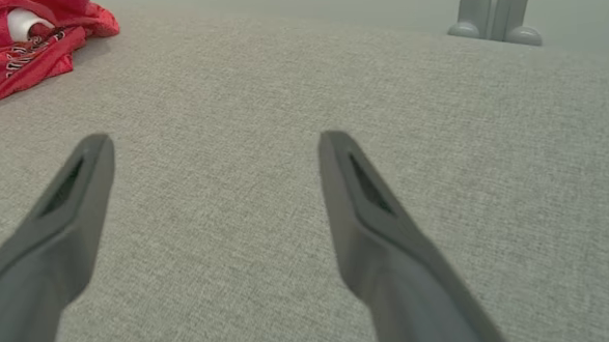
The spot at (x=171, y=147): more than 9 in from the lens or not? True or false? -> True
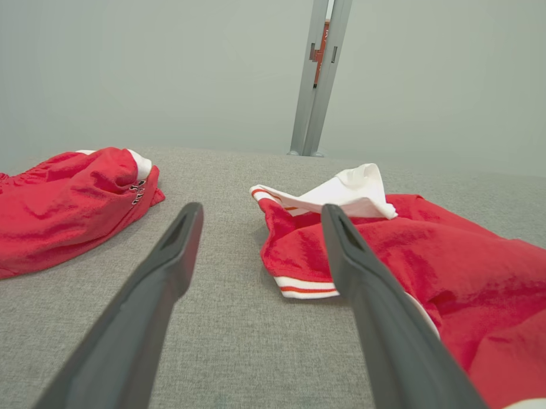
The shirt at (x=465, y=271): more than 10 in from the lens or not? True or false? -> False
